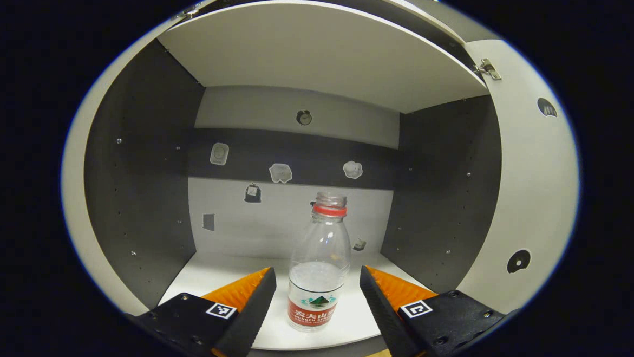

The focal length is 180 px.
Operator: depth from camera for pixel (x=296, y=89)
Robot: 32.8 centimeters
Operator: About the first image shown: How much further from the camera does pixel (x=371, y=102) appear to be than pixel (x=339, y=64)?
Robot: 14.4 centimeters
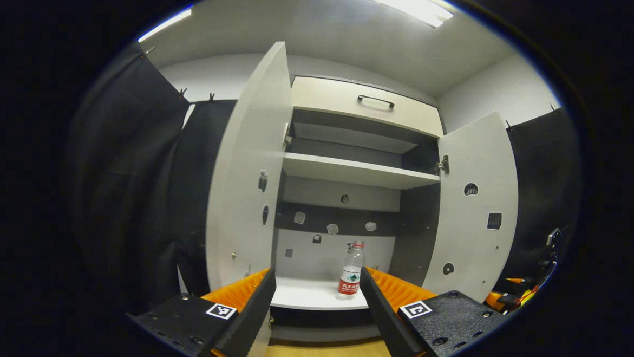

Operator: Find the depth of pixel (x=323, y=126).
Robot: 53.4 centimeters
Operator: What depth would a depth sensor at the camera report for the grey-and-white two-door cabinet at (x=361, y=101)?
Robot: 44.8 centimeters
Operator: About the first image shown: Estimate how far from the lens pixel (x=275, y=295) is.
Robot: 23.1 centimeters
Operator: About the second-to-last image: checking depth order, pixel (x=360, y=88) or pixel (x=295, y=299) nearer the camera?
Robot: pixel (x=295, y=299)
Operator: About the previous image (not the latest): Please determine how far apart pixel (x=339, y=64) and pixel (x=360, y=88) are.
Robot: 9.4 centimeters
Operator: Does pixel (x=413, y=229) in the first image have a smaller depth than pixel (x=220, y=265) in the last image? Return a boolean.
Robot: false
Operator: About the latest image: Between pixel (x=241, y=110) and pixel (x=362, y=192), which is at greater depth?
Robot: pixel (x=362, y=192)
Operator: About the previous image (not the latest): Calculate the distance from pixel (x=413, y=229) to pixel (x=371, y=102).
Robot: 34.4 centimeters
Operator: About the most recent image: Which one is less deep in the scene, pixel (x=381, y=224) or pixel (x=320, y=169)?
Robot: pixel (x=320, y=169)
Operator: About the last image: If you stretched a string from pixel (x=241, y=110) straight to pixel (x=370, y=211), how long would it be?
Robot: 62.7 centimeters
